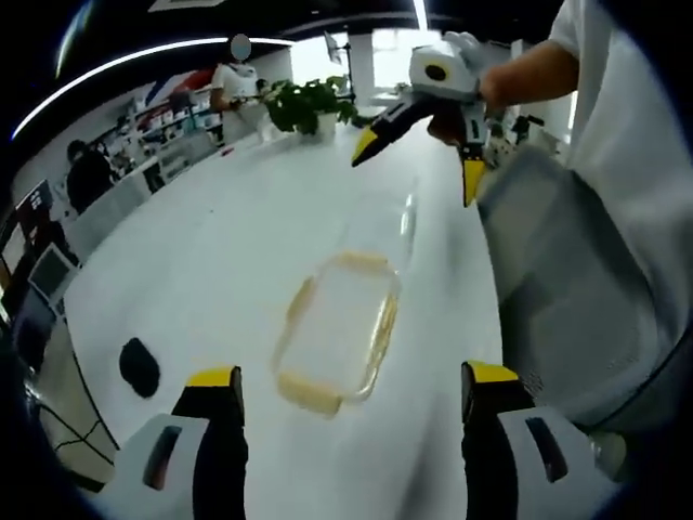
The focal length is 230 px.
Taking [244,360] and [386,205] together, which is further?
[386,205]

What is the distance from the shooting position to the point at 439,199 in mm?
438

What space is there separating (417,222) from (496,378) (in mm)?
330

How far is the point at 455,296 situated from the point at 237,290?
0.29m

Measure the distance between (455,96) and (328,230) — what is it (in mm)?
280

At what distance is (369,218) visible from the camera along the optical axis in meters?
0.40

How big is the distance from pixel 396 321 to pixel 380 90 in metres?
5.57

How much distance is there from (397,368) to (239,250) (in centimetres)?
30.8

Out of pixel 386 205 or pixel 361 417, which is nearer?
pixel 361 417

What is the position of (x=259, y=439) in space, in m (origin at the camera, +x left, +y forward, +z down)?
(0.089, 0.157, 0.170)

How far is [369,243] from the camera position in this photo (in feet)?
1.15

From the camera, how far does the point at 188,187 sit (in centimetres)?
65.1

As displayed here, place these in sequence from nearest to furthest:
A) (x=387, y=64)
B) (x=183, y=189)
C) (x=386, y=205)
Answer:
(x=386, y=205) < (x=183, y=189) < (x=387, y=64)

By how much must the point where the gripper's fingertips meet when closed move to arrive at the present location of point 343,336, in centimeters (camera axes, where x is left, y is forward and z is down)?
(0.7, 11.7, 3.1)

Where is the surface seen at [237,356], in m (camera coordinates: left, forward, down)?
(0.131, 0.223, 0.110)

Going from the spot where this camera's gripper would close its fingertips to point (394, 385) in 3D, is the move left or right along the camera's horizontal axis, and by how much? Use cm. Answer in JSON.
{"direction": "right", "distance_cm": 4.4}

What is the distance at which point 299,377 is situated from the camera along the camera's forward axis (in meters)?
0.21

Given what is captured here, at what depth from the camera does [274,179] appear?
1.872 ft

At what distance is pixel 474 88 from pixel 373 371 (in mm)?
325

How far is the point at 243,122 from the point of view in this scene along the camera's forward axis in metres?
1.26

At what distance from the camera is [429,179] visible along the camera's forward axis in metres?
0.51

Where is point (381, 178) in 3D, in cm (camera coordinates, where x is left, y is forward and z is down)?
(-7.0, 52.1, -19.7)

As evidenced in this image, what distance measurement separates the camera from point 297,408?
18.3 cm

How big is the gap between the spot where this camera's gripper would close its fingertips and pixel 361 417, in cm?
10.7

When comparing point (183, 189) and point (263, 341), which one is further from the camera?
point (183, 189)

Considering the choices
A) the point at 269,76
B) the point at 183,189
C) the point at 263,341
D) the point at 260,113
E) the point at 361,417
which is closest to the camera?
the point at 361,417

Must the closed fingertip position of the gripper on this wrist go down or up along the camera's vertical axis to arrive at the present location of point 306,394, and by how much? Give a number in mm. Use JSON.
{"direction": "down", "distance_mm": 80}
